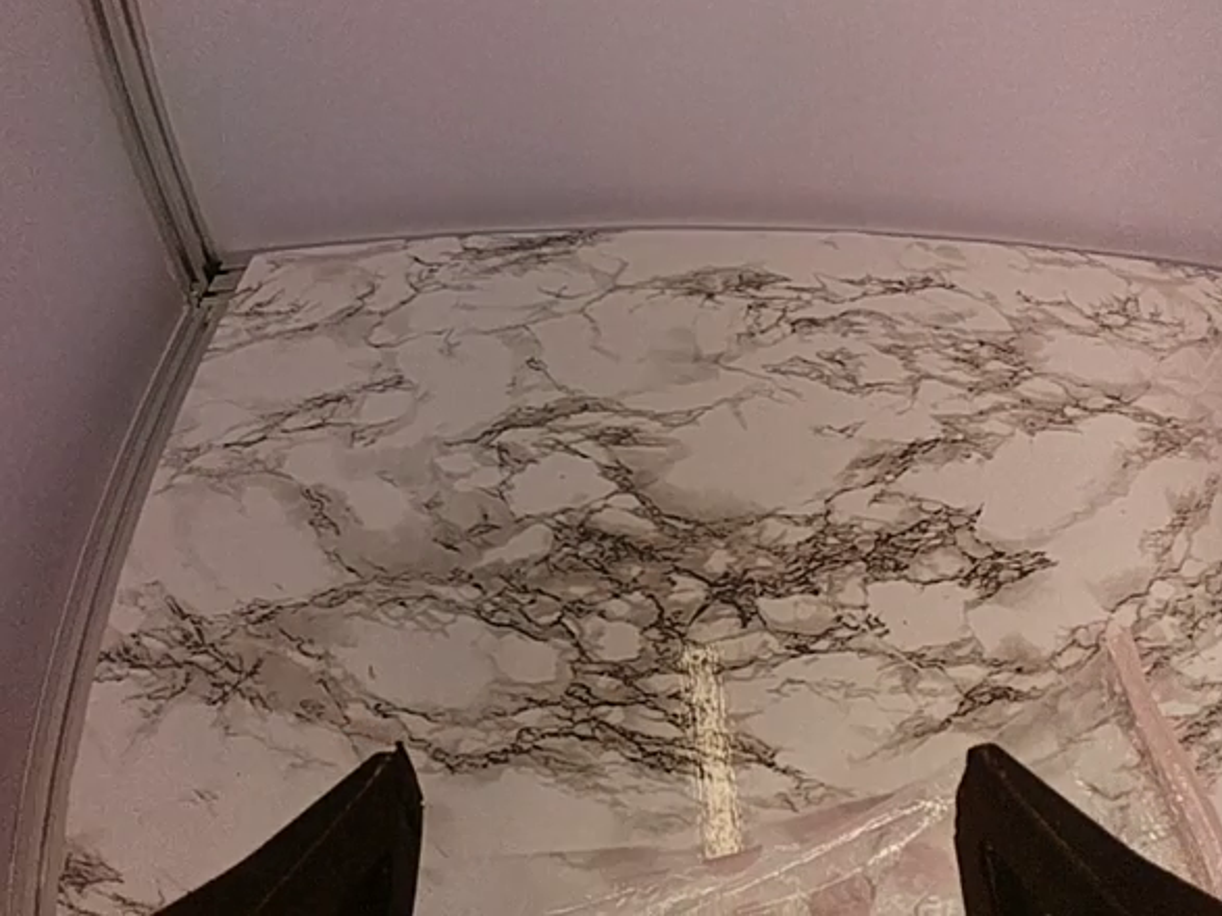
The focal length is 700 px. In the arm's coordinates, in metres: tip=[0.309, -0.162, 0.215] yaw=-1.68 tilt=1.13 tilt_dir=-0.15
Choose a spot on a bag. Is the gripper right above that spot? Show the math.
Bag: at (833, 854)
Where the gripper would land: (643, 880)
Offset right in the picture ≈ 0.082 m
Offset up in the picture ≈ 0.010 m
Picture right, in the arm's axes = (cos(yaw), sin(yaw)) = (cos(-1.68), sin(-1.68)) = (-0.109, -0.994)
Picture up, in the arm's axes = (-sin(yaw), cos(yaw)) = (0.994, -0.109)
Move = offset right × picture right + offset up × picture up = 0.082 × (-0.109, -0.994) + 0.010 × (0.994, -0.109) = (0.001, -0.083) m
Target = tip + move = (0.309, -0.162) + (0.001, -0.083) = (0.310, -0.245) m
Length of the move = √(0.001² + (-0.083)²) = 0.083 m
Lined up (within 0.02 m)? 0.083 ≥ 0.02, so no
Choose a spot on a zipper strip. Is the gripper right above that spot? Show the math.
Zipper strip: at (1166, 750)
Where the gripper would land: (643, 880)
Offset right in the picture ≈ 0.278 m
Offset up in the picture ≈ 0.034 m
Picture right, in the arm's axes = (cos(yaw), sin(yaw)) = (cos(-1.68), sin(-1.68)) = (-0.109, -0.994)
Picture up, in the arm's axes = (-sin(yaw), cos(yaw)) = (0.994, -0.109)
Move = offset right × picture right + offset up × picture up = 0.278 × (-0.109, -0.994) + 0.034 × (0.994, -0.109) = (0.003, -0.280) m
Target = tip + move = (0.309, -0.162) + (0.003, -0.280) = (0.312, -0.442) m
Length of the move = √(0.003² + (-0.280)²) = 0.280 m
Lined up (within 0.02 m)? 0.280 ≥ 0.02, so no
